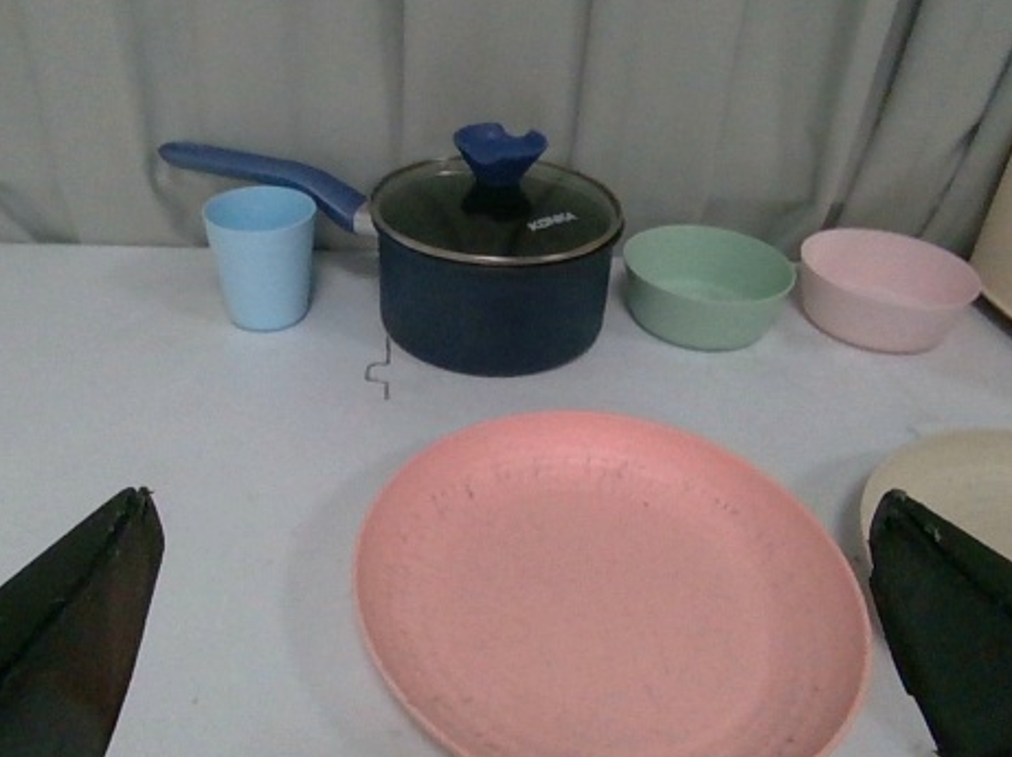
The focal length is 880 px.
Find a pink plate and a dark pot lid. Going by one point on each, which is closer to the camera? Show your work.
Pink plate: pixel (604, 608), depth ≈ 41.6 cm
Dark pot lid: pixel (556, 213), depth ≈ 57.3 cm
Depths: 41.6 < 57.3
Answer: pink plate
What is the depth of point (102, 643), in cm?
8.6
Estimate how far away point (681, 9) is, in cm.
58.9
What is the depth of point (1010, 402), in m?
0.571
